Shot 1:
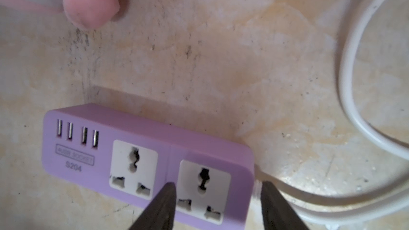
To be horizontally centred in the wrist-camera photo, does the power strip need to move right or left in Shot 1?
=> right
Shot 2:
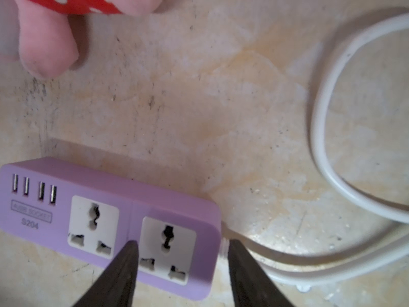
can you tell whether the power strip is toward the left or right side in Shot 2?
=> left
